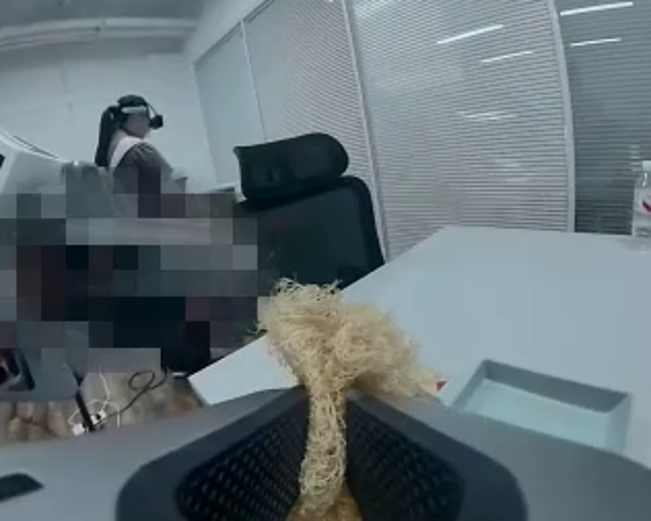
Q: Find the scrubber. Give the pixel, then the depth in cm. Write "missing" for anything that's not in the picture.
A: (326, 351), 11 cm
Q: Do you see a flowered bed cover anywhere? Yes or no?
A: No.
